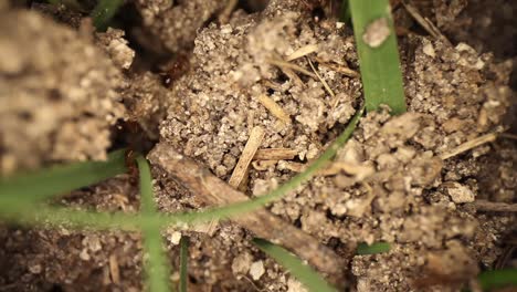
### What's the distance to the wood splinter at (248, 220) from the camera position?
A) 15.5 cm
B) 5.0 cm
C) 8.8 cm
C)

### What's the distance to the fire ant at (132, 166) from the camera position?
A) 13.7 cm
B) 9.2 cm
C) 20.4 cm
B)

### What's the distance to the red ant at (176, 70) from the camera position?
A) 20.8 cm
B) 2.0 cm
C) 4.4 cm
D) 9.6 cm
D)

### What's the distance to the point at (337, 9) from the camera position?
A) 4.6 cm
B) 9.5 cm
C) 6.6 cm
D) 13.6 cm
B)

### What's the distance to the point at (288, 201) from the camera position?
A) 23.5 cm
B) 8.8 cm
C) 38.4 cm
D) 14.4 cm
B)

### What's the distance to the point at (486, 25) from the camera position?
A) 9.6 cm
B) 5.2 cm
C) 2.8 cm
A)

